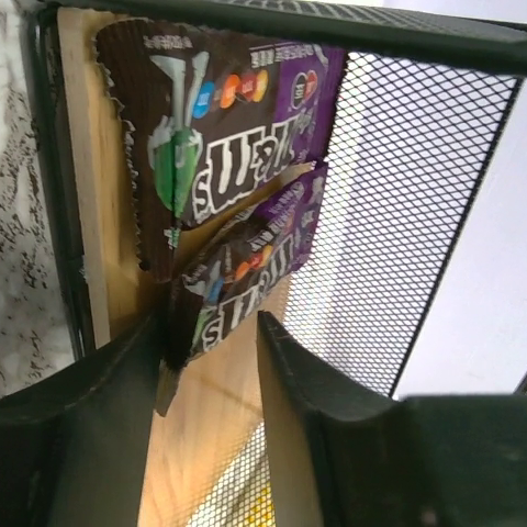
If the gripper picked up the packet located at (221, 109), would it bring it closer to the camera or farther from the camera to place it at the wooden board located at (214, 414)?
Farther
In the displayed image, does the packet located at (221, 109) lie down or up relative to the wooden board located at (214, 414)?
Up
